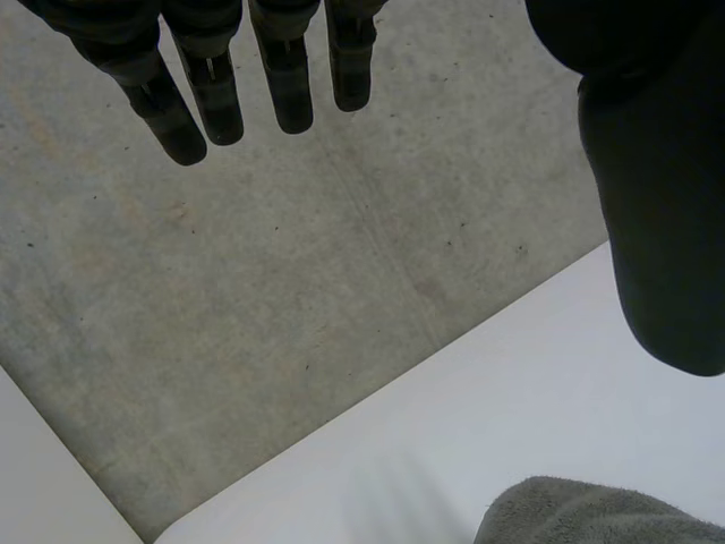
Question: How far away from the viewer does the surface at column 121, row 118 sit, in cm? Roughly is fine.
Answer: 62 cm.

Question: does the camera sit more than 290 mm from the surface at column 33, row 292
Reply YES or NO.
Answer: YES.

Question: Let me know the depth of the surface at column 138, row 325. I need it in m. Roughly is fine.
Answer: 0.66 m.

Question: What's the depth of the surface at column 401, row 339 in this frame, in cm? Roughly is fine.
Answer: 75 cm.

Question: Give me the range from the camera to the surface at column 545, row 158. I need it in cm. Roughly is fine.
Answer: 77 cm.

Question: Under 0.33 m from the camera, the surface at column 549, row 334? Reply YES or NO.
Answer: NO.

